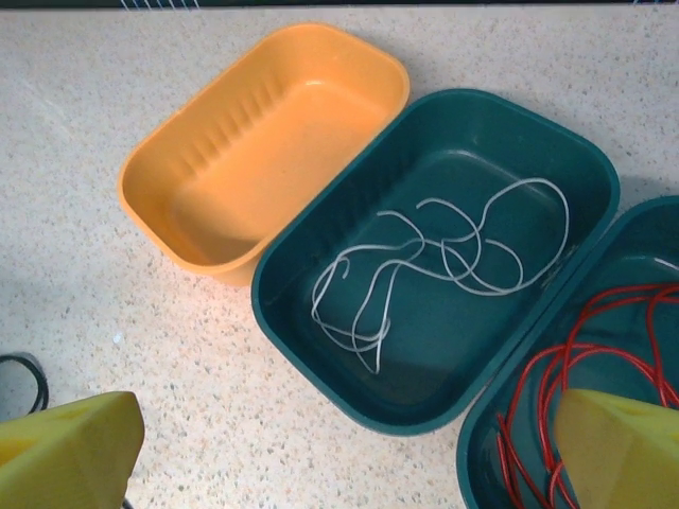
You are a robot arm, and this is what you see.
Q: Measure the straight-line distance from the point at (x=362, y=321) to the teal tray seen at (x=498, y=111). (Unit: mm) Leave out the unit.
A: 191
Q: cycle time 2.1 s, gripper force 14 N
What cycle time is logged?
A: 2.1 s
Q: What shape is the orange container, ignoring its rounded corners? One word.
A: Rectangular
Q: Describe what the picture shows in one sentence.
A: An orange bin and two teal bins sit on a speckled surface, with white cord in one teal bin and red cord in the other, and yellow gripper fingers at the lower edges.
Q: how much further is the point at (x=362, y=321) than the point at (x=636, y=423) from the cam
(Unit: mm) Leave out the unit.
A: 251
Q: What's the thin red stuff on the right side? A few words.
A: Red cables or cords
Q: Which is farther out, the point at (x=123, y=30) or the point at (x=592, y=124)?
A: point at (x=123, y=30)
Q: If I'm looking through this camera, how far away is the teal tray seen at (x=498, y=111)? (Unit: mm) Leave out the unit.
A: 315
